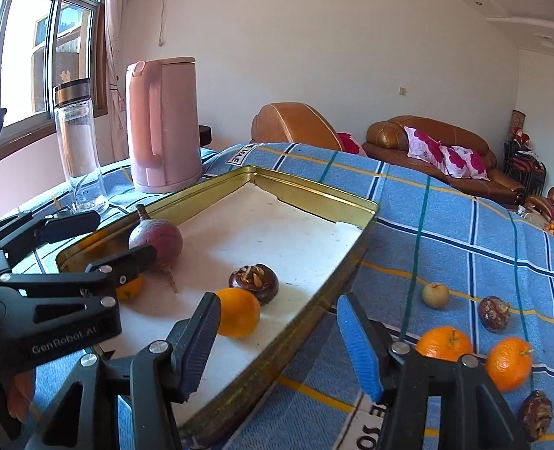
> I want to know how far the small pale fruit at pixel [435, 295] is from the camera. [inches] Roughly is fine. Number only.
8
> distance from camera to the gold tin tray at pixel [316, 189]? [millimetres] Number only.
313
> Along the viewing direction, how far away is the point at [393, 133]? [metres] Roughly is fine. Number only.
2.16
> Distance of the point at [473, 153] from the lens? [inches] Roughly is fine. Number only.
84
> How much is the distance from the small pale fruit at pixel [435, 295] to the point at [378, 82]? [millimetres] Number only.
2721
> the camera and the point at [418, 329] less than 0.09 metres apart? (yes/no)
No
